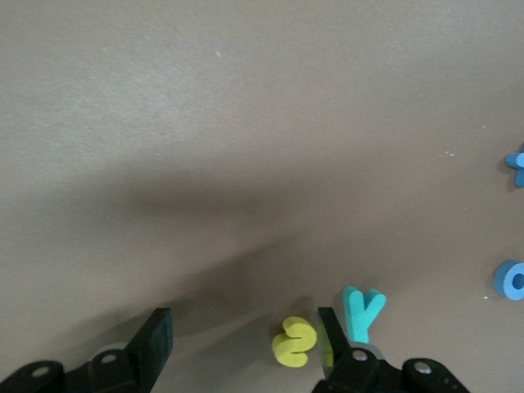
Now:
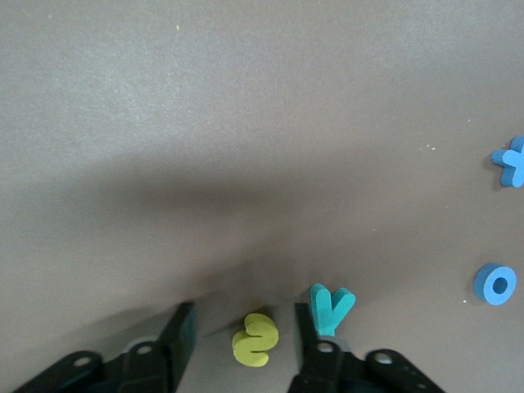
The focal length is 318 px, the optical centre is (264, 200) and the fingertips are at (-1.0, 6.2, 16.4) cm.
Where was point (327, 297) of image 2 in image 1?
[359, 299]
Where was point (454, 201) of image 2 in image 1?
[472, 202]
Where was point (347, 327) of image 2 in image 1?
[379, 327]
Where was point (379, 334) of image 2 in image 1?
[408, 332]
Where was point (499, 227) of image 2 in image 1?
[515, 225]
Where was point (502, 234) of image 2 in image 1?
[518, 232]
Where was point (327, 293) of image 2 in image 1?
[360, 295]
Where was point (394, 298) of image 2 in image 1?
[419, 296]
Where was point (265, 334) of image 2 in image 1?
[304, 336]
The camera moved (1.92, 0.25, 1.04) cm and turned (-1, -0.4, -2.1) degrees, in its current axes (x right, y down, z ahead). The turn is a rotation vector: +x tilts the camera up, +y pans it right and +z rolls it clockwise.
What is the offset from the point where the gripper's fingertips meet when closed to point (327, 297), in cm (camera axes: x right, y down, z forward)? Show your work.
In image 1: (359, 299)
Lens distortion: small
Without the rotation = (359, 299) rotated by (1, 0.4, 2.1) degrees = (357, 297)
Disparity in x = 357 - 327 = 30 px
Pixels from centre = 357 - 264 = 93 px
Depth = (focal length * move right - pixels from centre * move ahead) / disparity = (318 * 1.92 - 93 * 1.04) / 30 = (610.56 - 96.72) / 30 = 513.84 / 30 = 17.1 cm
Right of the camera = (x - centre x) * depth / focal length = (327 - 264) * 17.1 / 318 = 3.4 cm
Down from the camera = (y - centre y) * depth / focal length = (297 - 200) * 17.1 / 318 = 5.2 cm
From the fingertips = (right, down, depth) - fingertips = (3.4, 5.2, 17.1) - (-1.0, 6.2, 16.4) = (4.4, -1.0, 0.7) cm
Between the fingers? maybe
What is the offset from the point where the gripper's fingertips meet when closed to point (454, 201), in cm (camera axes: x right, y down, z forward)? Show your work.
In image 1: (472, 202)
Lens distortion: small
Without the rotation = (472, 202) rotated by (1, 0.4, 2.1) degrees = (475, 204)
Disparity in x = 475 - 454 = 21 px
Pixels from centre = 475 - 264 = 211 px
Depth = (focal length * move right - pixels from centre * move ahead) / disparity = (318 * 1.92 - 211 * 1.04) / 21 = (610.56 - 219.44) / 21 = 391.12 / 21 = 18.6 cm
Right of the camera = (x - centre x) * depth / focal length = (454 - 264) * 18.6 / 318 = 11.1 cm
Down from the camera = (y - centre y) * depth / focal length = (201 - 200) * 18.6 / 318 = 0.1 cm
From the fingertips = (right, down, depth) - fingertips = (11.1, 0.1, 18.6) - (-1.0, 6.2, 16.4) = (12.1, -6.1, 2.2) cm
Between the fingers? no
